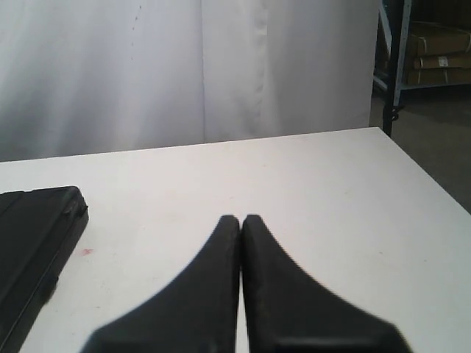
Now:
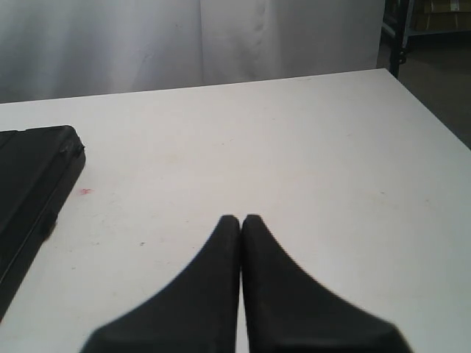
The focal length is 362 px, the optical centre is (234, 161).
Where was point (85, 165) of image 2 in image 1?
[87, 225]
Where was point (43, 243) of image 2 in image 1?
[42, 307]
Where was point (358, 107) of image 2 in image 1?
[355, 165]
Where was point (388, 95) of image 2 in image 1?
[384, 153]
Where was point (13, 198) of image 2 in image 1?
[17, 261]
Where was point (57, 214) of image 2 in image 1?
[58, 276]
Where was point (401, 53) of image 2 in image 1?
[393, 110]
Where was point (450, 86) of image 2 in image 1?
[445, 138]
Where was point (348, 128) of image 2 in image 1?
[346, 185]
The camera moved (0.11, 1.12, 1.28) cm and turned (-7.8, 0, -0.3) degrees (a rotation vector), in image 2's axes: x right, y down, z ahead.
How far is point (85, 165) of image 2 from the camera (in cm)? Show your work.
Same point in image 1: (87, 225)
Lens distortion: small
Without the rotation = (87, 225) rotated by (7.8, 0, 0.3) degrees = (89, 174)
Parallax in y = 174 - 165 = 9 px, too small to triangulate
Estimated depth ≈ 47.9 cm
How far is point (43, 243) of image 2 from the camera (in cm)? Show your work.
Same point in image 1: (42, 307)
Lens distortion: small
Without the rotation = (42, 307) rotated by (7.8, 0, 0.3) degrees = (50, 251)
Parallax in y = 251 - 243 = 8 px, too small to triangulate
Estimated depth ≈ 37.1 cm
